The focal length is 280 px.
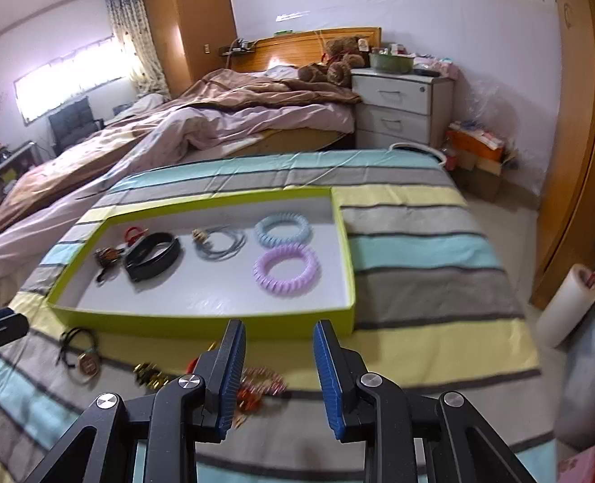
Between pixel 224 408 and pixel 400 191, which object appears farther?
pixel 400 191

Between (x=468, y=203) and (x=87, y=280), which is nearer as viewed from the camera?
(x=87, y=280)

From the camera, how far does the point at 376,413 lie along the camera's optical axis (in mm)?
63

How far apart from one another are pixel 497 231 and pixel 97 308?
1.372 meters

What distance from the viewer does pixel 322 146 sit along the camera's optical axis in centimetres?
121.3

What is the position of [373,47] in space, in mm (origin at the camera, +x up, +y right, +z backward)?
(1107, 450, -1254)

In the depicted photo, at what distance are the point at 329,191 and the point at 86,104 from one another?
2.844 metres

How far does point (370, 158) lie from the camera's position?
397 mm

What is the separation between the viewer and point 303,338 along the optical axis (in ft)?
0.587

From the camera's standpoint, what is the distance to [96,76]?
189.5 centimetres

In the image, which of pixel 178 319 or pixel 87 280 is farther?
pixel 87 280

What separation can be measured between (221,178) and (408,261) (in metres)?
0.290

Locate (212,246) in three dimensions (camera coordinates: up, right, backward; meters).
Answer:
(-0.005, -0.084, -0.266)

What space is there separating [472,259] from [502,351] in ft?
0.308

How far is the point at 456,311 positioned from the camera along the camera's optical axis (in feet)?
0.595

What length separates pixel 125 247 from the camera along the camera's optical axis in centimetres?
28.6

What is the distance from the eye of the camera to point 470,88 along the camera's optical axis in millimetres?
1074

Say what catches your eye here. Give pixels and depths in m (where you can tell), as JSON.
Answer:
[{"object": "purple coil tie", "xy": [286, 270]}, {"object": "lime-green tray", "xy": [199, 317], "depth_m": 0.163}, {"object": "red ornament", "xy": [262, 382], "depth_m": 0.157}, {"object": "black cord necklace", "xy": [81, 353]}, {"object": "blue coil tie", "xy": [282, 229]}, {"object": "black band", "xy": [153, 256]}]
